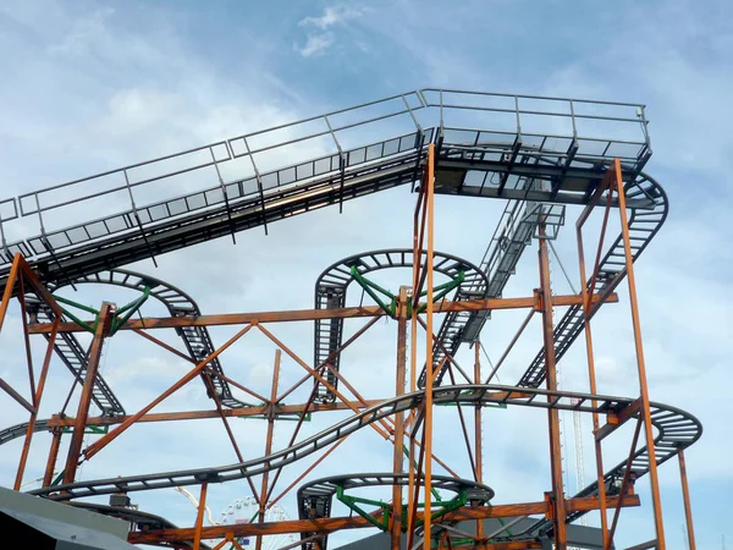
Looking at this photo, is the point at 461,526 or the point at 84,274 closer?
the point at 84,274

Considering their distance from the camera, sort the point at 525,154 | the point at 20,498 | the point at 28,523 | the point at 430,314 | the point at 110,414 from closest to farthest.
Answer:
the point at 28,523, the point at 20,498, the point at 430,314, the point at 525,154, the point at 110,414

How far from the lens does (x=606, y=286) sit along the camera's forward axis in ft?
64.5

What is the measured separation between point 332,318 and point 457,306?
12.0 feet

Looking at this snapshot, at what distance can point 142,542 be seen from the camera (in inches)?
722

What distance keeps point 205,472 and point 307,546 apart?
16.2 m

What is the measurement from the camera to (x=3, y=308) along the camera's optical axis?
51.8ft

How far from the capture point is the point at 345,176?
17938mm

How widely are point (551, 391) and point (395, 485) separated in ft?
15.1

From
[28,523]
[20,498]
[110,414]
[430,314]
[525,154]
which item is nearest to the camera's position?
[28,523]

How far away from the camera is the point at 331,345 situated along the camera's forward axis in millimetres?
24594

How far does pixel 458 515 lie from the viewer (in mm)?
18578

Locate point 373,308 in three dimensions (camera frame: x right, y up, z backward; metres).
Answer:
(0.20, -0.99, -21.25)

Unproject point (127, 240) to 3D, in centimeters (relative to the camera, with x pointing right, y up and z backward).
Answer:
(-581, 85, -1745)

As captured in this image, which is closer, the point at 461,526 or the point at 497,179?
the point at 497,179

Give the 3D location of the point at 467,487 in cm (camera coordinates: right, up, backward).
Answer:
(247, -520, -1761)

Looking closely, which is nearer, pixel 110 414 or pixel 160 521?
pixel 160 521

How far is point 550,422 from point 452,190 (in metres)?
6.31

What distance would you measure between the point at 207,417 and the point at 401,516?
9779 millimetres

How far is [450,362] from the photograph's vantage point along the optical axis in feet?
77.6

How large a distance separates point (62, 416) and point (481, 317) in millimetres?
16202

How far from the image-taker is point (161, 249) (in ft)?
59.1

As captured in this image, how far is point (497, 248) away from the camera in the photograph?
23.3 m
